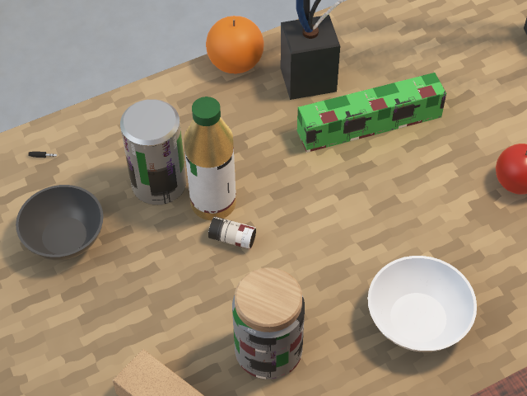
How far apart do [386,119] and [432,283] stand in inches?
8.97

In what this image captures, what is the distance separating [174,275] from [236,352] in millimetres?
132

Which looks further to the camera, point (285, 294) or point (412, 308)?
point (412, 308)

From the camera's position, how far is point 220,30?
51.53 inches

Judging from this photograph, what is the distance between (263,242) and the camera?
1204 millimetres

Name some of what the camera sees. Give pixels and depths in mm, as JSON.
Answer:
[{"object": "can", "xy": [154, 151], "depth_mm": 1146}, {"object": "jar", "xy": [268, 322], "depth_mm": 1010}]

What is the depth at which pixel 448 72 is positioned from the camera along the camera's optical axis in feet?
4.44

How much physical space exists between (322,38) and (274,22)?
1081mm

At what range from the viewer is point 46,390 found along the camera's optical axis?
3.606 feet

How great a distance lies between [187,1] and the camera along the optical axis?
2.37 m

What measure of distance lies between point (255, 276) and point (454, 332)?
23.6cm

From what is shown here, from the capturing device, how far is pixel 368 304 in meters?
1.11

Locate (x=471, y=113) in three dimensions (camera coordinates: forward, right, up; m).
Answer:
(1.313, 0.262, 0.106)

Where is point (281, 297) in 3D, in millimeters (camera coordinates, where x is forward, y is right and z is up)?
(1026, 17, -98)

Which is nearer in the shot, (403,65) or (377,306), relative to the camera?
(377,306)

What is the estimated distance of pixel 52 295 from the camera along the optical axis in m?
1.17

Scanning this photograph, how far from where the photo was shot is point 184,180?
1.23m
